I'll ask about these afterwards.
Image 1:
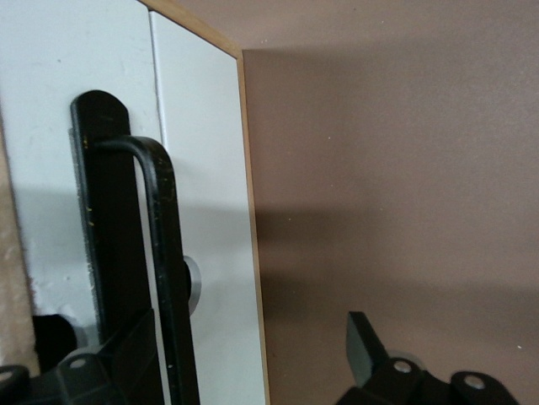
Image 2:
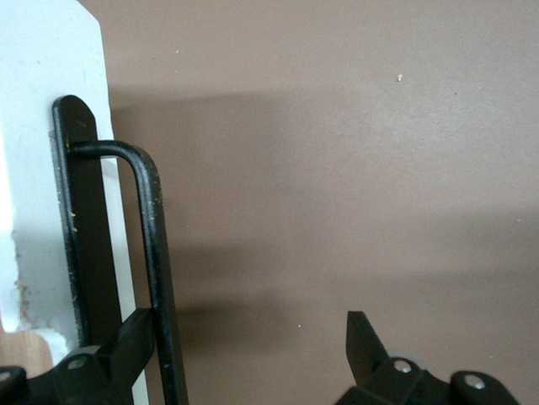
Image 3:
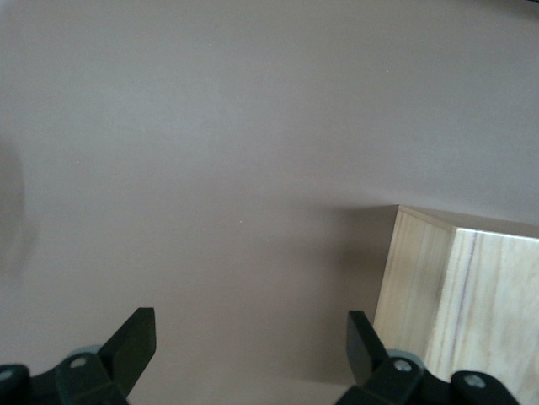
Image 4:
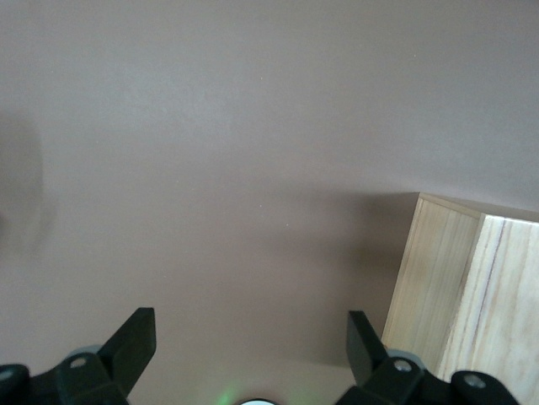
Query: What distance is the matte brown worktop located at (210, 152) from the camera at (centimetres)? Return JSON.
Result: {"estimate_cm": 64.1}
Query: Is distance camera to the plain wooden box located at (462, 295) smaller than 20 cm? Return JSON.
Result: {"estimate": false}
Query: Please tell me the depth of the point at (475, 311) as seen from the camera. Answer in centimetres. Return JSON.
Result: {"estimate_cm": 47.0}
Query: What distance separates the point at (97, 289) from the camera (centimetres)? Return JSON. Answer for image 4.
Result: {"estimate_cm": 69.5}
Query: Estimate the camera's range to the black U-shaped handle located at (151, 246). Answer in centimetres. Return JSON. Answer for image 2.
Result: {"estimate_cm": 13.8}
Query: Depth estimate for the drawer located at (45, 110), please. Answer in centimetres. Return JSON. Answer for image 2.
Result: {"estimate_cm": 14.6}
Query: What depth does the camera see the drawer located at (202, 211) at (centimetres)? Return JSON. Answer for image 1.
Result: {"estimate_cm": 22.0}
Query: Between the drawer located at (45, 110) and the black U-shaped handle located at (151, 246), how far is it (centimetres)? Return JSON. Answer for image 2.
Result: {"estimate_cm": 8.0}
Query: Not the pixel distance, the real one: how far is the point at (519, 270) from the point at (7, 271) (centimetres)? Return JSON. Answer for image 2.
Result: {"estimate_cm": 36.1}
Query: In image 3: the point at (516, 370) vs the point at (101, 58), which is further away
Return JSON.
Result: {"estimate": "point at (101, 58)"}
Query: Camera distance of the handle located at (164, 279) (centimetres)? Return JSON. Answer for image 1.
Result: {"estimate_cm": 13.7}
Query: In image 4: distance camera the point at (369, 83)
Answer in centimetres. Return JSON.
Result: {"estimate_cm": 61.5}
